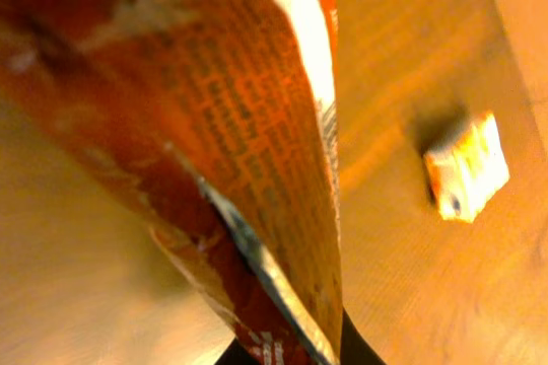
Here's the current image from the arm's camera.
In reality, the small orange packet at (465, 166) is 6.4 cm wide.
